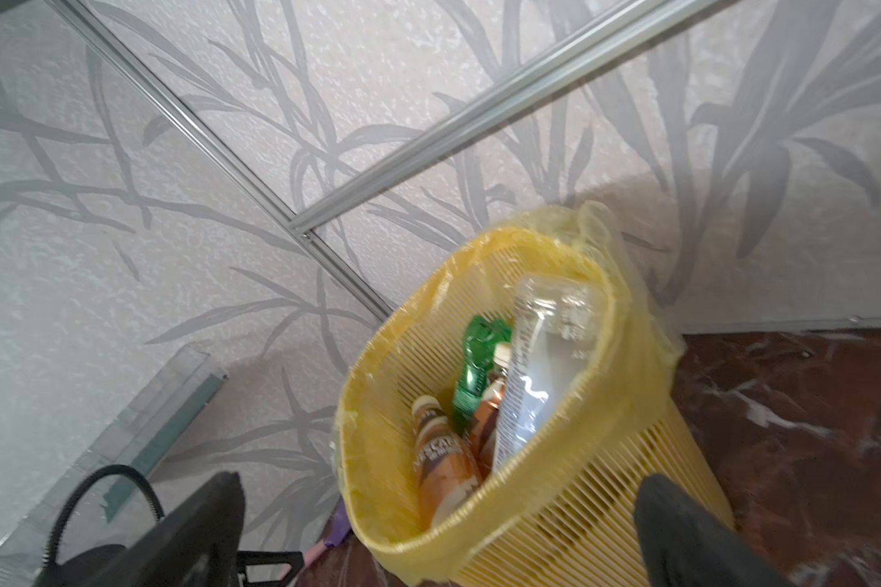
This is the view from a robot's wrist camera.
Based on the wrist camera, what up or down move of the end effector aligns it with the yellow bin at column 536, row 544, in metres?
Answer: Down 0.180 meters.
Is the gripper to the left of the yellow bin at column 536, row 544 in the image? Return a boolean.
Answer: True
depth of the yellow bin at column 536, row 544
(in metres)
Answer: 0.257 meters.
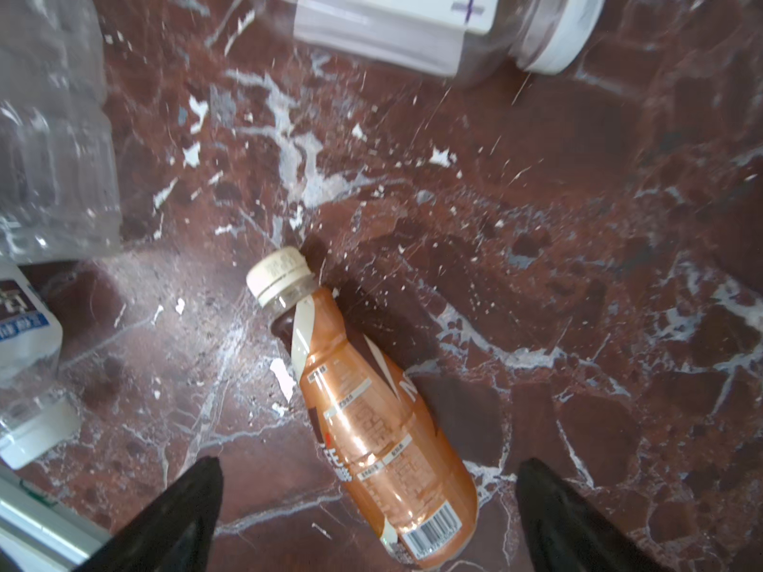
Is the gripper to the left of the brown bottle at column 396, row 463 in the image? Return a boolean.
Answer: True
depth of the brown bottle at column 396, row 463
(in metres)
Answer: 0.152 meters.
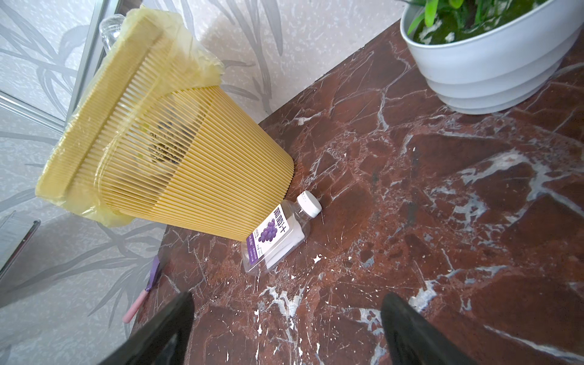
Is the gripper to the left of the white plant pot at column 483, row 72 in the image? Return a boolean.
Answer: True
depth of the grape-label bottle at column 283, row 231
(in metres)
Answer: 0.316 meters.
